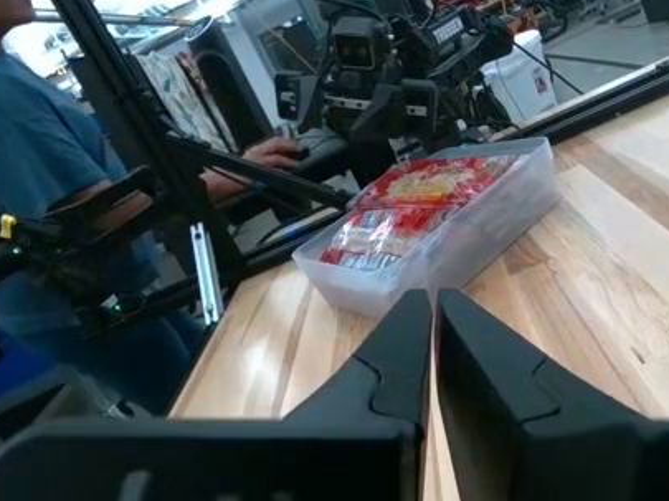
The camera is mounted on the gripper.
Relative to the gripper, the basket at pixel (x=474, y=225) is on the right.
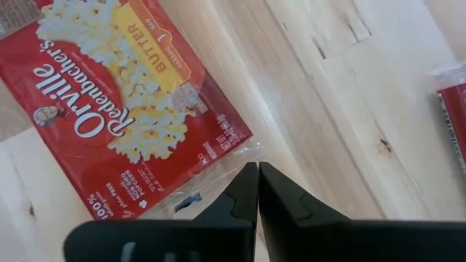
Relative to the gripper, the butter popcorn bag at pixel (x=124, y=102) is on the left.
